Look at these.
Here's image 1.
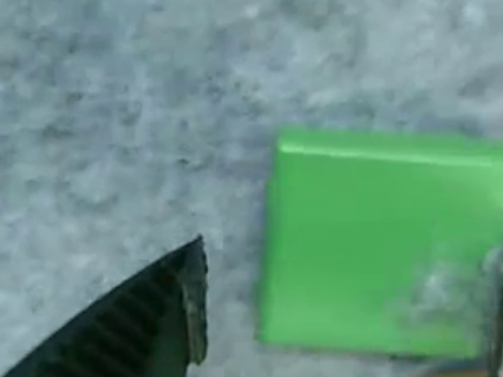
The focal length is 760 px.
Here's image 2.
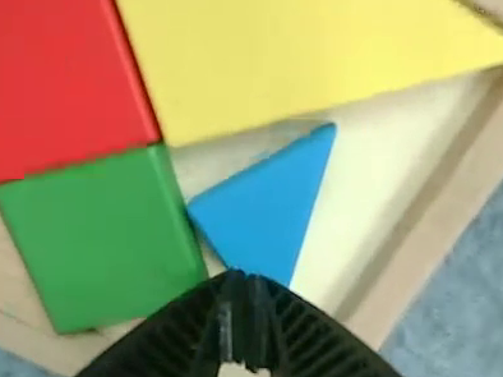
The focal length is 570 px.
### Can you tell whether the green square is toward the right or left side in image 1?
right

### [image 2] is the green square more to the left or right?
left

